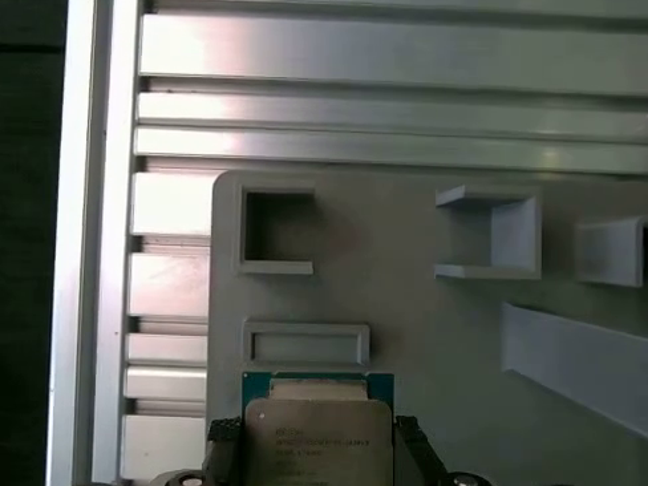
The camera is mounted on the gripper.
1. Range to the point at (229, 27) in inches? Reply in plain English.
I'd estimate 10.2 inches.
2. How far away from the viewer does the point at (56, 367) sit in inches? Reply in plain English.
9.8 inches, roughly.
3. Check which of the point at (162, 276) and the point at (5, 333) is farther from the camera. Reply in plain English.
The point at (5, 333) is farther.
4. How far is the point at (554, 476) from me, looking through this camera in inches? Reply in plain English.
Somewhere near 10.3 inches.
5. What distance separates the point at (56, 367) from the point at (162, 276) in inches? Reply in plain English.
My estimate is 2.7 inches.
